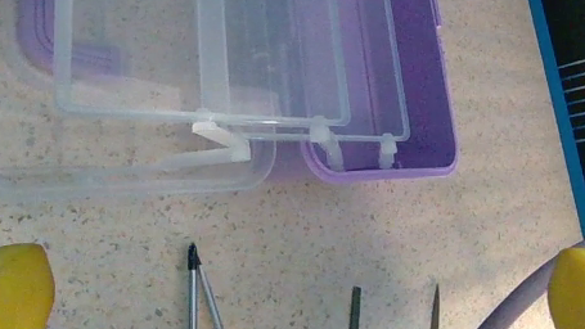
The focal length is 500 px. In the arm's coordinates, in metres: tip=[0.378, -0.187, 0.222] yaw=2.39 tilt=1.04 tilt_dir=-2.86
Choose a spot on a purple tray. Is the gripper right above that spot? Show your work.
Purple tray: at (421, 40)
Where the gripper would land: (23, 274)
Gap right in the image ≈ 0.247 m
Gap up in the image ≈ 0.182 m
Image right, in the arm's axes = (cos(yaw), sin(yaw)) = (cos(2.39), sin(2.39)) = (-0.731, 0.683)
Image up, in the arm's axes = (-sin(yaw), cos(yaw)) = (-0.683, -0.731)
Move = gap right × image right + gap up × image up = 0.247 × (-0.731, 0.683) + 0.182 × (-0.683, -0.731) = (-0.305, 0.036) m
Target = tip + move = (0.378, -0.187) + (-0.305, 0.036) = (0.073, -0.151) m
Distance to move = √((-0.305)² + 0.036²) = 0.307 m
Lined up (within 0.02 m)? 0.307 ≥ 0.02, so no
